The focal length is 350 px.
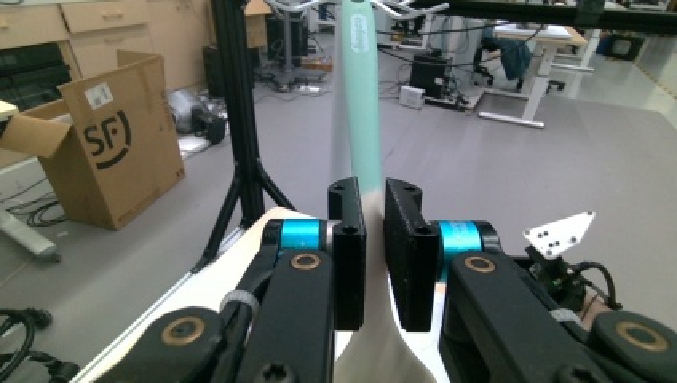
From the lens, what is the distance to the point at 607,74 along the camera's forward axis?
4.505 m

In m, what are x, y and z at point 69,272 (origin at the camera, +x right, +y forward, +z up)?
(-1.079, 1.377, -0.323)

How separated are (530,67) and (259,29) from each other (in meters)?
2.682

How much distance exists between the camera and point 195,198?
1.835 metres

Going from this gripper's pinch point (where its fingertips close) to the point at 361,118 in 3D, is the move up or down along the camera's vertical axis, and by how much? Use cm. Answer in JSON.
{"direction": "up", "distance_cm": 3.1}

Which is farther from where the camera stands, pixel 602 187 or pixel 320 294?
pixel 602 187

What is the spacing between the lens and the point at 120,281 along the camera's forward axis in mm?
1345

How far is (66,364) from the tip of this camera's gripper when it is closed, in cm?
132.6

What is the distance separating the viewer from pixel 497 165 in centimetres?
228.0

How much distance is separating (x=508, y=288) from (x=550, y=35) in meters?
3.174

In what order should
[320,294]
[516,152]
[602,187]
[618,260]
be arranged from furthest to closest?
[516,152] > [602,187] > [618,260] > [320,294]

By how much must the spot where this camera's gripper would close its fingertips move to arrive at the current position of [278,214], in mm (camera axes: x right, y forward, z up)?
(-138, 629, -42)

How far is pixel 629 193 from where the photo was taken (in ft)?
6.704

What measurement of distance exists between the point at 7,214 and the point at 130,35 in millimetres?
1565

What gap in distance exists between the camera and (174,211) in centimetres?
173.2

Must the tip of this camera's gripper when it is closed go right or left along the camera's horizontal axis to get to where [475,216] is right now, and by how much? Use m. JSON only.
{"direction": "right", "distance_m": 0.699}

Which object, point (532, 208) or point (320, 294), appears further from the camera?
point (532, 208)

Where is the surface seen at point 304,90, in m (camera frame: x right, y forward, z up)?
(-0.347, 3.490, 1.023)

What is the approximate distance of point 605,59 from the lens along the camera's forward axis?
17.053ft

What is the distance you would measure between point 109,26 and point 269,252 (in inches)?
116.34

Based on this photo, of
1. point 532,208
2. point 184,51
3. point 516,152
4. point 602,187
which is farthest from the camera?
point 184,51

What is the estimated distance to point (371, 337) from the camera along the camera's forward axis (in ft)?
0.320

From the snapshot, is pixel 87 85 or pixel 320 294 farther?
pixel 87 85

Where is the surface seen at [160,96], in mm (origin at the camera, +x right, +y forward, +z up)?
(-876, 1694, 468)

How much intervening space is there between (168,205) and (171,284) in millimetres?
571

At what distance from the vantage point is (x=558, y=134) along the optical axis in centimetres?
276.3

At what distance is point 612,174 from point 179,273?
2.603 m
